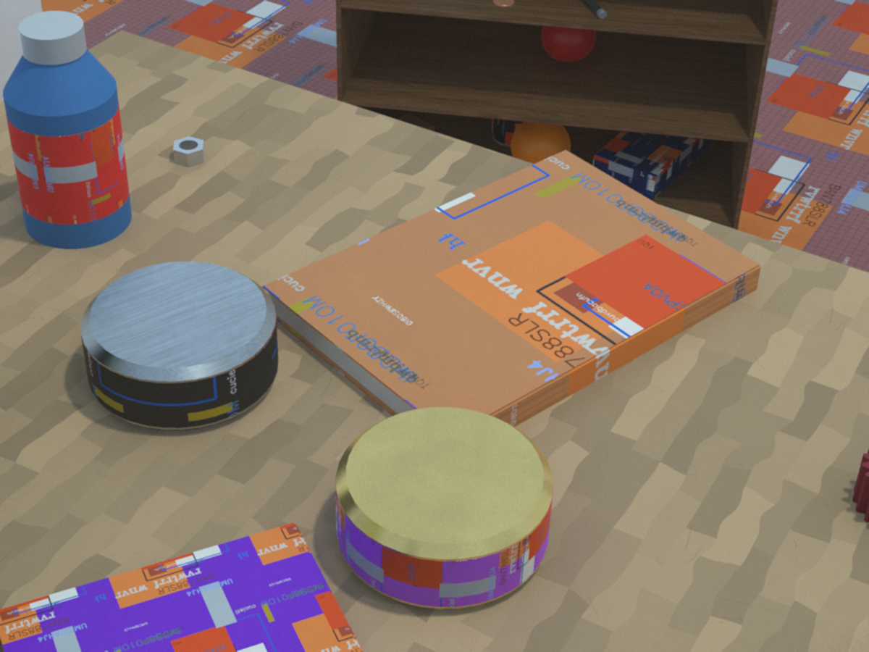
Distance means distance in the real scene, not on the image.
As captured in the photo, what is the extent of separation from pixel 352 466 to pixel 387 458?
14 millimetres

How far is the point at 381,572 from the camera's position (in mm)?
574

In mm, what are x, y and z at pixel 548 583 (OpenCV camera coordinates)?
(45, 100, 593)

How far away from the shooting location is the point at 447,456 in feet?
1.960

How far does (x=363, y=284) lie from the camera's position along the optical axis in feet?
2.363

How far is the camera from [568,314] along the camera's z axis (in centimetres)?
70.5

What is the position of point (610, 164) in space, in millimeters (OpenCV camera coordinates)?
(234, -215, 2028)

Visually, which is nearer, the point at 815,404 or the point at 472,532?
the point at 472,532

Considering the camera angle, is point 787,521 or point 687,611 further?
point 787,521

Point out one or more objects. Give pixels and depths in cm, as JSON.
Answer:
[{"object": "bottle", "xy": [66, 136], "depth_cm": 72.3}, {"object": "nut", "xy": [188, 151], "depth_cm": 82.2}]

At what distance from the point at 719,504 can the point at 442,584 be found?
5.22 inches

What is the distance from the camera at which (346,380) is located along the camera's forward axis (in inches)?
27.04

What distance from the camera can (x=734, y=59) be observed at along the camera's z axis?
2.052 metres

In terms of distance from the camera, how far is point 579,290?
2.364 feet

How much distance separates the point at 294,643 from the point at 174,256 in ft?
0.874

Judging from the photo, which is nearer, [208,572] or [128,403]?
[208,572]

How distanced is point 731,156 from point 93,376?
1.581 m

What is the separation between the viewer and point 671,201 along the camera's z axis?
2.016 meters
